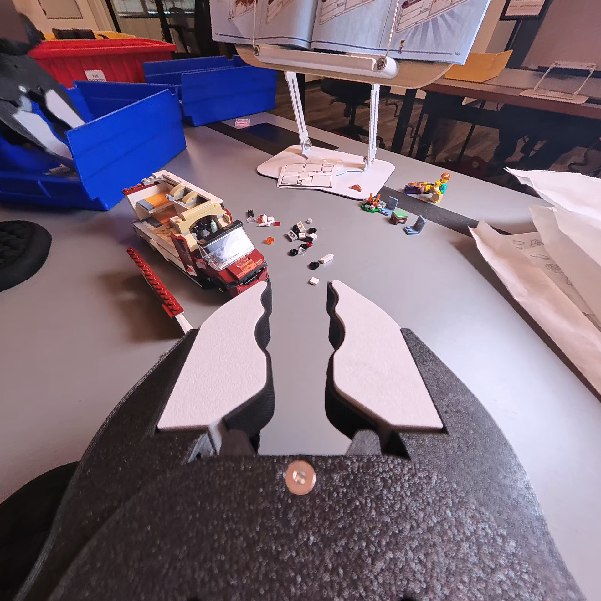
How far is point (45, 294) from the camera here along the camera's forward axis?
264 mm

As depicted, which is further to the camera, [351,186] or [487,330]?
[351,186]

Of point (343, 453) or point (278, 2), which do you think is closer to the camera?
point (343, 453)

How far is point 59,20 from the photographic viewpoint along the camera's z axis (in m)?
4.652

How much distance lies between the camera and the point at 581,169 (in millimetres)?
1095

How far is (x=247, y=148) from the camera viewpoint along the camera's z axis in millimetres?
544

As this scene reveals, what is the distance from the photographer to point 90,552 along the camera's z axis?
4.1cm

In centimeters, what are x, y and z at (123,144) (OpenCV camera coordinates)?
(-26.4, -23.4, 37.7)

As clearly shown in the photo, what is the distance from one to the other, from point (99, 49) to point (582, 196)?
99.7 cm

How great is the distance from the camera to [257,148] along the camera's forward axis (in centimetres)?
54.5

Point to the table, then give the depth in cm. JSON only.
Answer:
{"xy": [374, 292], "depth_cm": 27.1}

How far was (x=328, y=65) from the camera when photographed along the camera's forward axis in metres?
0.318

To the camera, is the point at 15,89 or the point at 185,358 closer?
the point at 185,358

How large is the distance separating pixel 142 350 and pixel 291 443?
0.151 m

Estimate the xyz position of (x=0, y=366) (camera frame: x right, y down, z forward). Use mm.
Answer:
(-251, 55, 211)

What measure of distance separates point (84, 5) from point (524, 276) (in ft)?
27.444

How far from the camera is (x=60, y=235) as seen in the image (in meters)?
0.332

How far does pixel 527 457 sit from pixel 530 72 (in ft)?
6.933
